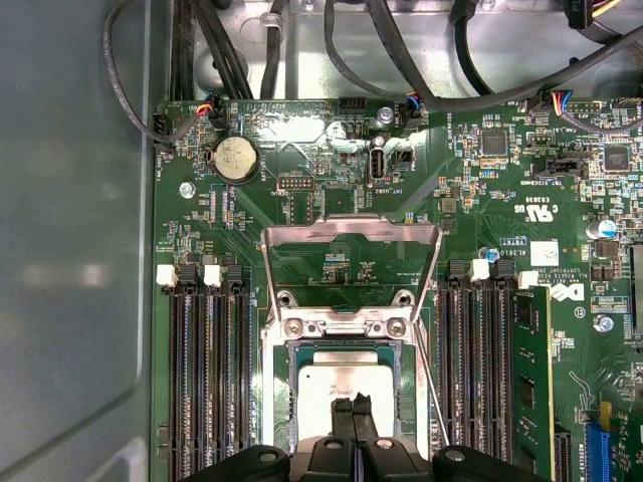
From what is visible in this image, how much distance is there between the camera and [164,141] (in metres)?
0.17

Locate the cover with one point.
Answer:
[353,231]

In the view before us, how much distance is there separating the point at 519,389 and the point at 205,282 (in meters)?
0.14

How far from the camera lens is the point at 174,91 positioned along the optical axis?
204 mm

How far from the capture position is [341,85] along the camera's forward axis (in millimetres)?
205

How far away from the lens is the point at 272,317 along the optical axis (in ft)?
0.60

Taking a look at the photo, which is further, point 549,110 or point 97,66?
point 549,110

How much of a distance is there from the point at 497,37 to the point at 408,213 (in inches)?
4.23

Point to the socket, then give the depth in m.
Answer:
(294, 398), 0.181 m

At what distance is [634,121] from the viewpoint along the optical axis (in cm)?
18.8

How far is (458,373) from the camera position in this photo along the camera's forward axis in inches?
7.14

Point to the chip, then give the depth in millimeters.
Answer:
[336, 377], 176 millimeters

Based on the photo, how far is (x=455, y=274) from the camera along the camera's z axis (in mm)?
179

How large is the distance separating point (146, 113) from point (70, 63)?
0.171 ft

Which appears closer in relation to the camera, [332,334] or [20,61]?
[20,61]

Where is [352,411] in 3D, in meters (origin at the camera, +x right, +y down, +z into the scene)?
(0.011, 0.058, 0.139)

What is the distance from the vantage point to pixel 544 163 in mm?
188

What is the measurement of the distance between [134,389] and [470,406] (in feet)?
0.50

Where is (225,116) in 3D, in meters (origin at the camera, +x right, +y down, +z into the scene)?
(-0.044, -0.061, 0.187)

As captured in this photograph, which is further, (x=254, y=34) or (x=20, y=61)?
(x=254, y=34)
